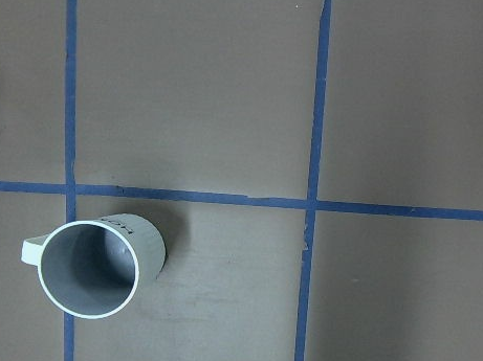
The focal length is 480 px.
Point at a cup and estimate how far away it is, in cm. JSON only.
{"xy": [93, 264], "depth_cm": 48.2}
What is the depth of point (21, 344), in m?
0.51
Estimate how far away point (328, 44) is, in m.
0.46
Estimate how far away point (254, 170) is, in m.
0.48
